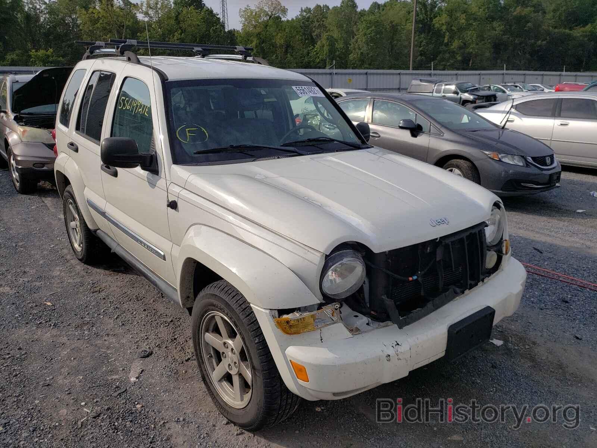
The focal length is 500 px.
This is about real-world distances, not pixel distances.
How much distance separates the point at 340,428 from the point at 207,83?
248 cm

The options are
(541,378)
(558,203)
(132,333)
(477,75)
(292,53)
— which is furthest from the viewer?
(292,53)

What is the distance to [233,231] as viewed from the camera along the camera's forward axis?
2.71m

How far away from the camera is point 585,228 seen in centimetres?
648

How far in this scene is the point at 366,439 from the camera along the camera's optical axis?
2.76m

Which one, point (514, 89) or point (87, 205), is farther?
point (514, 89)

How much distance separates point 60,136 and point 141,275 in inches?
87.2

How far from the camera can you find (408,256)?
266cm

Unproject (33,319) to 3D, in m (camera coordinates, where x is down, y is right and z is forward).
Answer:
(0.79, -2.19, 4.12)

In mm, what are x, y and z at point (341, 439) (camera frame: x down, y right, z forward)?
(1193, 240, 2762)

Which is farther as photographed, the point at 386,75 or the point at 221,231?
the point at 386,75

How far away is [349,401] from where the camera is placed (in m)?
3.10

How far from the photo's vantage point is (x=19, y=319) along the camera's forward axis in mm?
4133

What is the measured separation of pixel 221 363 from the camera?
2.87 m

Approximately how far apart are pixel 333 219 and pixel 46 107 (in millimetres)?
7586

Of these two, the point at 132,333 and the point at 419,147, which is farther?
the point at 419,147

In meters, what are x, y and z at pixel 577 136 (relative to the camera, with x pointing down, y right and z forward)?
(-1.68, 5.35, 9.57)

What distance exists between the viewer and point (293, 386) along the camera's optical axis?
2.38 meters

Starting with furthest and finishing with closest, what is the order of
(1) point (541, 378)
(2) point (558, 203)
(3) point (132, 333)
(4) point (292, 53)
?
(4) point (292, 53) → (2) point (558, 203) → (3) point (132, 333) → (1) point (541, 378)

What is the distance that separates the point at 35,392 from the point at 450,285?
8.71 ft

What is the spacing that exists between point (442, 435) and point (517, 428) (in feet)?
1.45

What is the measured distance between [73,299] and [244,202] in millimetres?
2563

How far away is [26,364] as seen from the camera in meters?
3.48
